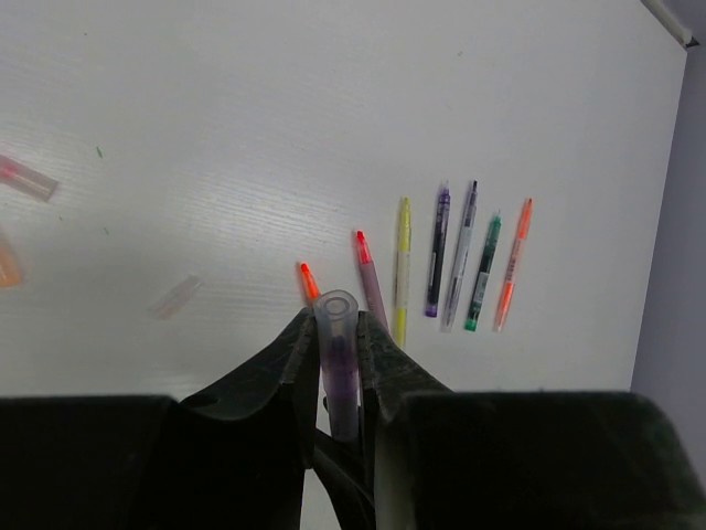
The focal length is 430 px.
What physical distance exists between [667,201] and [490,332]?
444 mm

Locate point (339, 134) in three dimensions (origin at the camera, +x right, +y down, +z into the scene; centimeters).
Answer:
(-1.3, -10.2, 32.1)

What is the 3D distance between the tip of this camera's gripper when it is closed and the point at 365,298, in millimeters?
201

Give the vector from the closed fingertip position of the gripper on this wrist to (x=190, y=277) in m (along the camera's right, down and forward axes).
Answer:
(-0.099, -0.012, 0.123)

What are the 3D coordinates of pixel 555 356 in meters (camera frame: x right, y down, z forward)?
(0.239, 0.102, 0.515)

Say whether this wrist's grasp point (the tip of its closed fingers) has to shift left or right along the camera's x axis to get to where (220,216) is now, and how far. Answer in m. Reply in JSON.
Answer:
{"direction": "left", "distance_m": 0.082}

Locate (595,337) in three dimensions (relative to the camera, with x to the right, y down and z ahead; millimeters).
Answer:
(314, 87, 563)

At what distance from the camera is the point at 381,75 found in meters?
0.337

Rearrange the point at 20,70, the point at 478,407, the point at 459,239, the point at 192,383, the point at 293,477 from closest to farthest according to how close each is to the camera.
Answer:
the point at 478,407 < the point at 293,477 < the point at 20,70 < the point at 192,383 < the point at 459,239

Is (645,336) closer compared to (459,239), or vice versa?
(459,239)

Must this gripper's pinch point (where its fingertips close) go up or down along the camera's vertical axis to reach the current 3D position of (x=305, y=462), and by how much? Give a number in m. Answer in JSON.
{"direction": "down", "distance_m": 0.027}

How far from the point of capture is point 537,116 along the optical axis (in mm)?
450

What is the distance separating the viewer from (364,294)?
349mm

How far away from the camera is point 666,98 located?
0.611 metres

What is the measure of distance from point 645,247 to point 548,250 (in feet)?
0.800

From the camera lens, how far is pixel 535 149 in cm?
45.3

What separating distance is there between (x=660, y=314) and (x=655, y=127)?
0.276 metres

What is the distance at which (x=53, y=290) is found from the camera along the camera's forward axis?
0.763ft

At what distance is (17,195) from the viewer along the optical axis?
22.0cm

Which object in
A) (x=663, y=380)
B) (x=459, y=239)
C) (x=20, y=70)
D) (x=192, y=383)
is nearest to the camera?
(x=20, y=70)

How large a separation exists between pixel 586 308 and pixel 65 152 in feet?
1.831

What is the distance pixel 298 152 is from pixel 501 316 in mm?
272

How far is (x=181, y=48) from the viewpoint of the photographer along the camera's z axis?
25.6cm

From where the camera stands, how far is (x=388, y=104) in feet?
1.128

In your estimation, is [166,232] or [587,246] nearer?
[166,232]

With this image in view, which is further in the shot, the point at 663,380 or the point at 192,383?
the point at 663,380
